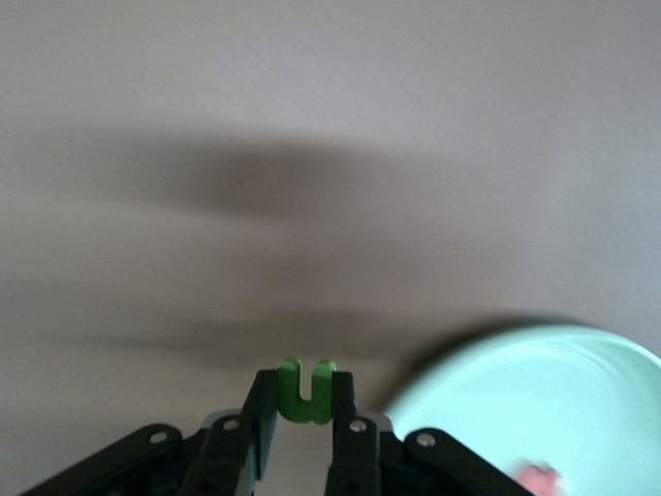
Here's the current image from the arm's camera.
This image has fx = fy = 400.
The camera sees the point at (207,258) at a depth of 20.1 cm.
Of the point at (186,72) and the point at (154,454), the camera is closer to the point at (154,454).
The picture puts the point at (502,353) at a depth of 22.5 cm.
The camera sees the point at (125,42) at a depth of 17.4 cm.
